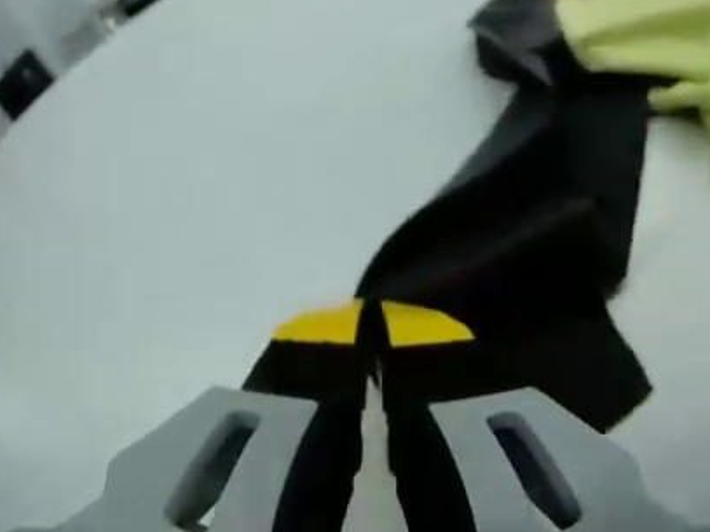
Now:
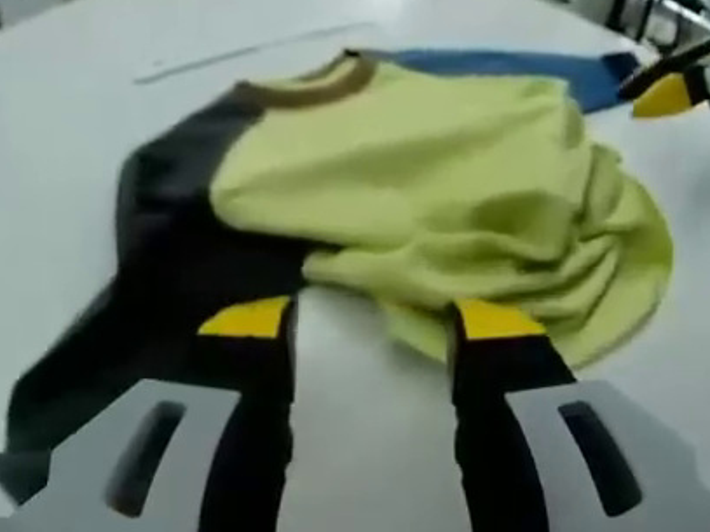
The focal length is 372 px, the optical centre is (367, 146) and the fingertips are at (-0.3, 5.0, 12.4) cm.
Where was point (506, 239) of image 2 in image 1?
out of view
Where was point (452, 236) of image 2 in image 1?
out of view
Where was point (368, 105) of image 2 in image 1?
out of view
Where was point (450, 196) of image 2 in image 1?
out of view
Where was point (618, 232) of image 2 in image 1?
out of view
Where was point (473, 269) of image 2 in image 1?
out of view
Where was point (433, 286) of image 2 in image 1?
out of view
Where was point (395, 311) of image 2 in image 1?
out of view
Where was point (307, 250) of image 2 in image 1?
[649, 84]
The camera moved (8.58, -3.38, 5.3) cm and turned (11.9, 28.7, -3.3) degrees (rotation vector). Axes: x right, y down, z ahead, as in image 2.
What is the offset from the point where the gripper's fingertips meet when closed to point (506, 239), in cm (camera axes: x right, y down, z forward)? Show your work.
Match in image 1: out of view, so can't triangulate
Depth by eye ≈ 14.0 cm
Right of the camera ≈ 5.6 cm
Down from the camera ≈ 3.8 cm
Offset = (right, down, depth) - fingertips = (5.6, 3.8, 14.0) - (-0.3, 5.0, 12.4) = (5.9, -1.2, 1.6) cm
Between the fingers? no
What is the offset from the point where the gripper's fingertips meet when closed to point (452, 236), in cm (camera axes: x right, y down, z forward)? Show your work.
Match in image 1: out of view, so can't triangulate
Depth by eye ≈ 14.7 cm
Right of the camera ≈ 3.5 cm
Down from the camera ≈ 3.7 cm
Offset = (right, down, depth) - fingertips = (3.5, 3.7, 14.7) - (-0.3, 5.0, 12.4) = (3.8, -1.3, 2.3) cm
Between the fingers? no
